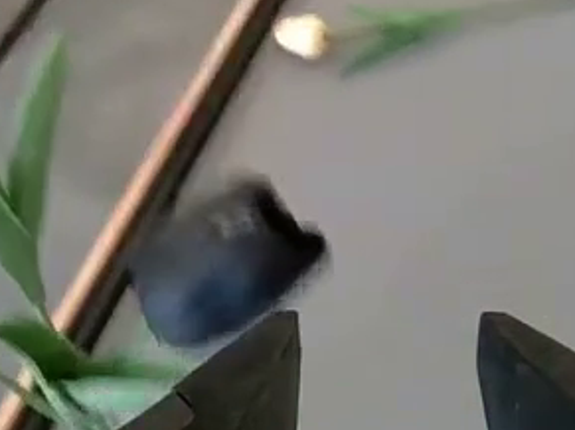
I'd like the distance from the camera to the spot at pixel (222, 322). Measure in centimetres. Roughly 14.9cm.
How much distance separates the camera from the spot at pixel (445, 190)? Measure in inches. 18.4in or so.
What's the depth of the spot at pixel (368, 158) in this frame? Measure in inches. Roughly 19.4in from the viewpoint.
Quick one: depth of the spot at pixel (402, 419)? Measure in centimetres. Roughly 39.6cm from the viewpoint.
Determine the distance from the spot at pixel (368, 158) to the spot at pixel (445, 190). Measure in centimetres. It's about 6.5cm.
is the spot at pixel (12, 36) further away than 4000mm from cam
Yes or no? no
